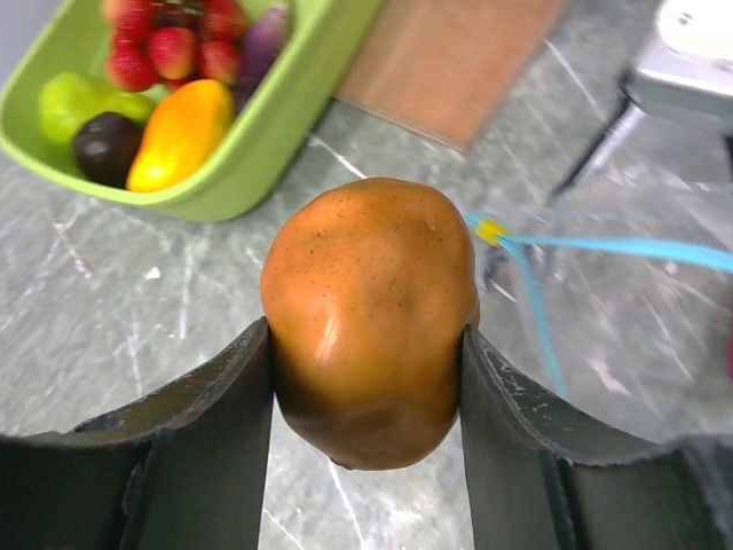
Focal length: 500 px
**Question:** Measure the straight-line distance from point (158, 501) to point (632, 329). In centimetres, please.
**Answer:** Somewhere around 31.2 cm.

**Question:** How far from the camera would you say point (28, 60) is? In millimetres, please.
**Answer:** Its depth is about 450 mm.

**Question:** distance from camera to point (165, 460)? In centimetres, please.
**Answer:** The camera is 6.9 cm from point (165, 460).

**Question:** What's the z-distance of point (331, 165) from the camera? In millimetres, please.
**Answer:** Maybe 417 mm.

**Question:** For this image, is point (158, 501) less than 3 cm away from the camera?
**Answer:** no

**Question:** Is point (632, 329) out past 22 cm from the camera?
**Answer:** yes

